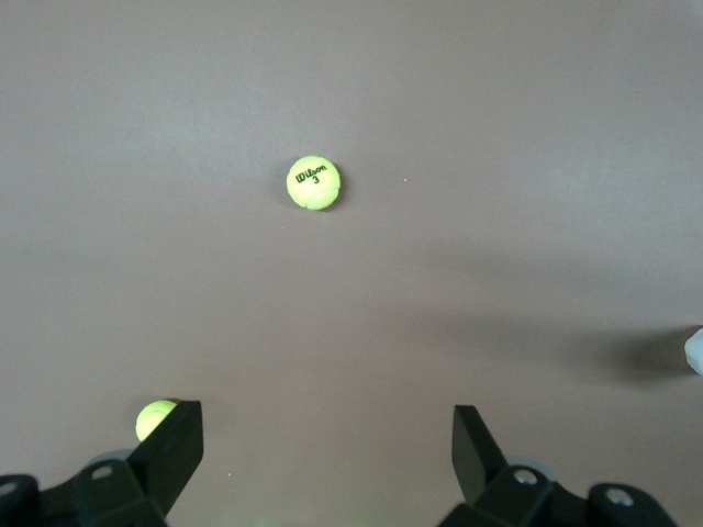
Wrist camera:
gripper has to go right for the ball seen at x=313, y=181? no
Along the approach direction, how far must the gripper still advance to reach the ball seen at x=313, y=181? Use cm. 37.8
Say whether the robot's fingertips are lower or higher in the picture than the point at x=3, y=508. higher
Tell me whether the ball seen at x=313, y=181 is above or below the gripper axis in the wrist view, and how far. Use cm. up by 13.7
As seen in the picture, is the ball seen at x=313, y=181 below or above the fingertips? above
